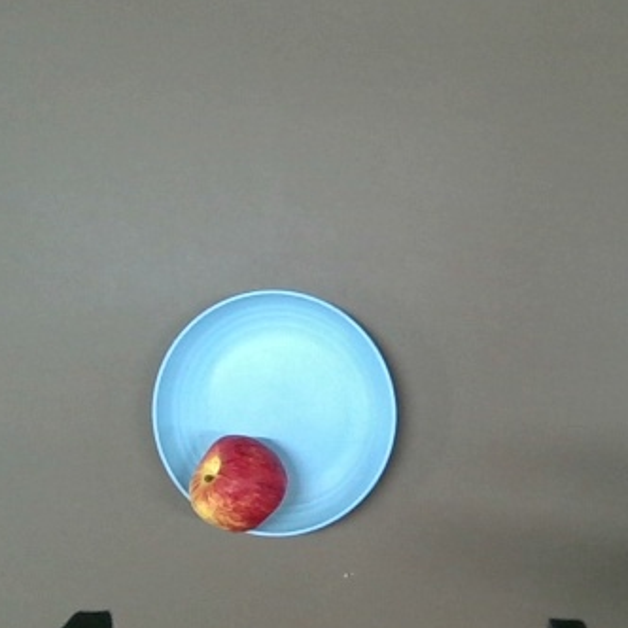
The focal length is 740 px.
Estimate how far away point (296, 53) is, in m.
0.601
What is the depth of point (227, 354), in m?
0.609
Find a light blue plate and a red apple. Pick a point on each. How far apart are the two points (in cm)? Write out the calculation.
Light blue plate: pixel (288, 379), depth ≈ 60.7 cm
Red apple: pixel (241, 485), depth ≈ 55.9 cm
Offset in the image plane ≈ 8.7 cm
Depth offset = 60.7 − 55.9 = 4.8 cm
Straight-line distance = √(offset in the image plane² + depth offset²) = √(8.7² + 4.8²) = 9.9 cm
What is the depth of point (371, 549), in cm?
61.6
